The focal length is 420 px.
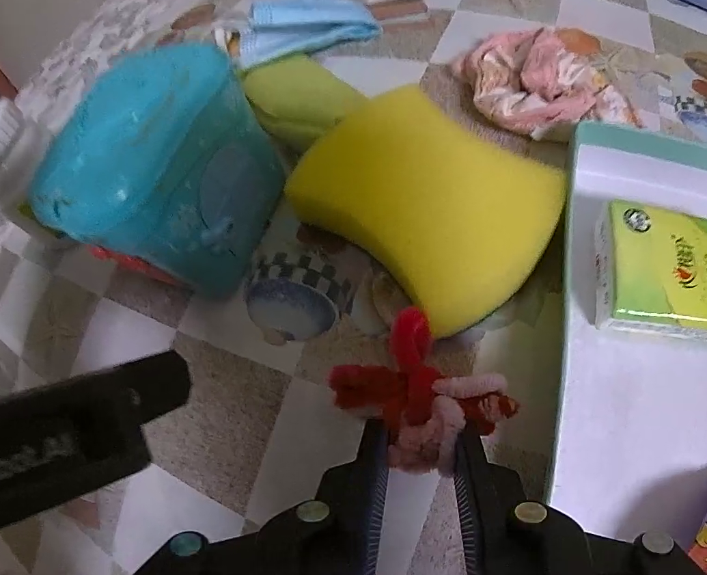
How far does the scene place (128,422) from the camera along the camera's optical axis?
0.215 feet

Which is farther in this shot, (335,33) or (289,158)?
(335,33)

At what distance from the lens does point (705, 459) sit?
10.5 centimetres

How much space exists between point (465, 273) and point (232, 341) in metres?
0.103

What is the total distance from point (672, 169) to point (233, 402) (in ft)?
0.702

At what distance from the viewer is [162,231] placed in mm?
130

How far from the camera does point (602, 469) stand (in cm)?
11.7

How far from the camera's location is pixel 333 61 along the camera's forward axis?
23.3 centimetres

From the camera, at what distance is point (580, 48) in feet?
0.640

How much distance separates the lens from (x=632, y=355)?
12.8 centimetres

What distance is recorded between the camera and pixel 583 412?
126 mm

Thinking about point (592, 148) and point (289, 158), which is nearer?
point (592, 148)

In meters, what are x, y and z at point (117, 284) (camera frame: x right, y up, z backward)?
(-0.132, 0.004, -0.208)

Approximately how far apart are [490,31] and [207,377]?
247mm

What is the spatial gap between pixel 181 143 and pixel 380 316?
9.7cm

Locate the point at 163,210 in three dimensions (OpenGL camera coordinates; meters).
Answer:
(-0.062, 0.025, -0.124)
